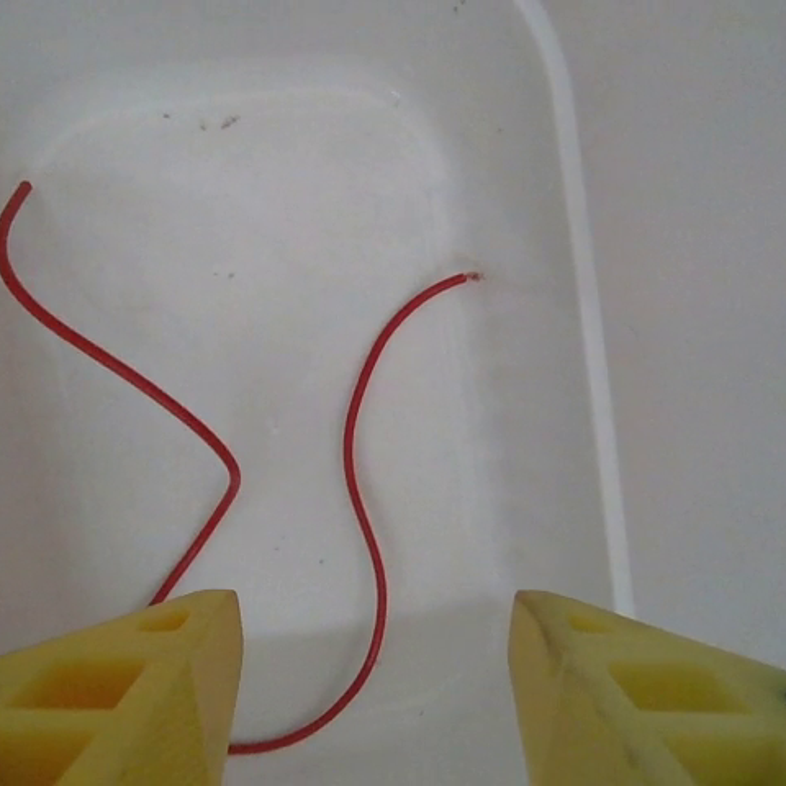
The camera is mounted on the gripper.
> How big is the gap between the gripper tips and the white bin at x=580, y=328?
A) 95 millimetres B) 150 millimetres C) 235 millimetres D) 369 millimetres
A
